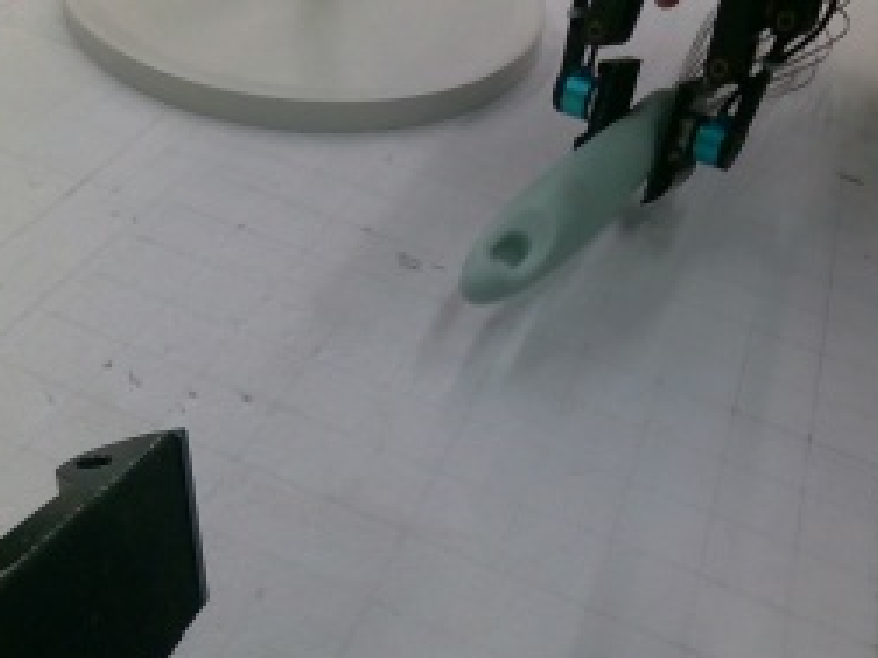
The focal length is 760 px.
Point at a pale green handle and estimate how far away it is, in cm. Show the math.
Pixel: (571, 201)
Opposite edges: (547, 171), (597, 230)
Size in the image = √((597 - 547)² + (230 - 171)²) = 77 px
Real size ≈ 2.4 cm
Depth = focal length × real size / size in the image = 760 × 2.4 / 77 = 23.7 cm
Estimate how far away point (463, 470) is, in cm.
20.1
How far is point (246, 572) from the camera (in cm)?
17.4
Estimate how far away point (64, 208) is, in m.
0.24
